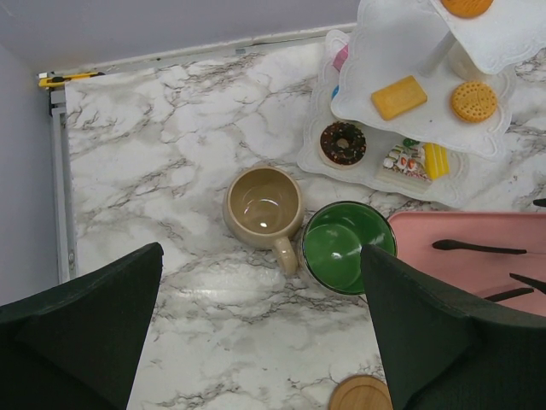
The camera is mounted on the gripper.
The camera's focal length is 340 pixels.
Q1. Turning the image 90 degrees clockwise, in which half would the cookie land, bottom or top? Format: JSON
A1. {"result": "bottom"}

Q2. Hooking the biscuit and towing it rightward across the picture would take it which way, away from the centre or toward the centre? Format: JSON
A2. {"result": "away from the centre"}

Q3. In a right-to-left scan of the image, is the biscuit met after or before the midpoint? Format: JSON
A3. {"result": "before"}

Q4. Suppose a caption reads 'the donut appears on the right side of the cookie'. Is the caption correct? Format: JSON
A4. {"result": "no"}

